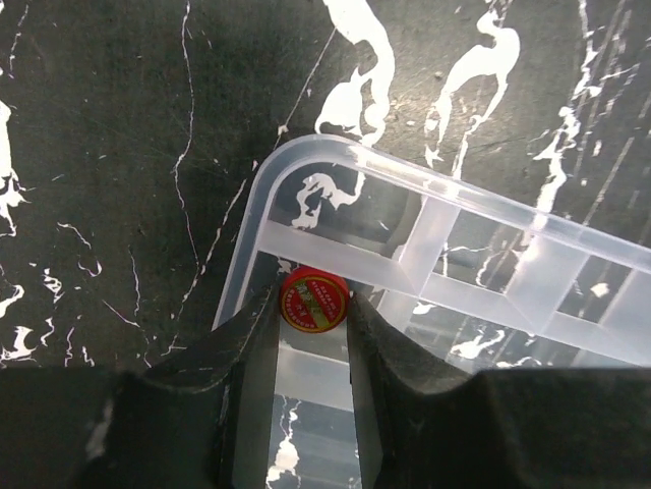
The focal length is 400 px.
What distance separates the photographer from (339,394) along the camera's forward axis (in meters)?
0.171

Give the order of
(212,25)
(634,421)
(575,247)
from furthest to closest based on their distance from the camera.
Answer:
1. (575,247)
2. (212,25)
3. (634,421)

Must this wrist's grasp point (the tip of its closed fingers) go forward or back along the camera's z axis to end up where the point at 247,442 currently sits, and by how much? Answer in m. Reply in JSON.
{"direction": "back", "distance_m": 0.069}

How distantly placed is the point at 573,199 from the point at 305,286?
102 millimetres

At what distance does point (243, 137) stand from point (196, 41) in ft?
0.104

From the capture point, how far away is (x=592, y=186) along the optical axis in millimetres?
142

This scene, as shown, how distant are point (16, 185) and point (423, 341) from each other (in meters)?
0.161

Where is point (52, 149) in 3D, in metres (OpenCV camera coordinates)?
(-0.090, -0.033, 0.133)

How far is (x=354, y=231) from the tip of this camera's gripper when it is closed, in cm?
2.9

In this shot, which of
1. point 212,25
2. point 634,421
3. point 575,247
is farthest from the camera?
point 575,247

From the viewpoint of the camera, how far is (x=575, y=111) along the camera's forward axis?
0.133m

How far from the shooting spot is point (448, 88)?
5.10 inches

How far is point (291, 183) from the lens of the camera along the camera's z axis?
0.139 meters

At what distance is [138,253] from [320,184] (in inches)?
2.82

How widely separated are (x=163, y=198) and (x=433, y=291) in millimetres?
106

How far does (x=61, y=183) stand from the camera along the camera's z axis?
137 mm

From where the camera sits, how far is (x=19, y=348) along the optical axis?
159 millimetres

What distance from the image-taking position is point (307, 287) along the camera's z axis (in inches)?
5.43

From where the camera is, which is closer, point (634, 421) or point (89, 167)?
point (634, 421)

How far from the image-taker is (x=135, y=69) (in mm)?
125

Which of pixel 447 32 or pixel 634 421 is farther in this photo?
pixel 447 32

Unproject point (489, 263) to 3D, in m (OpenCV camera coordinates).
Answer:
(0.065, 0.006, 0.151)

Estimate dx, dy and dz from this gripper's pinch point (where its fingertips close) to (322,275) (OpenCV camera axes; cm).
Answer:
(0.3, -0.9, -1.3)

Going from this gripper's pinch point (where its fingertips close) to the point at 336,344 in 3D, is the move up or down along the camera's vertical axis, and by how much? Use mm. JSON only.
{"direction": "down", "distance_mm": 21}

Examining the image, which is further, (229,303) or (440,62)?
(229,303)

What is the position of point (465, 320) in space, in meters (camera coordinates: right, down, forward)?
(0.059, 0.029, 0.160)

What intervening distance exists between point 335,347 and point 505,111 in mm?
107
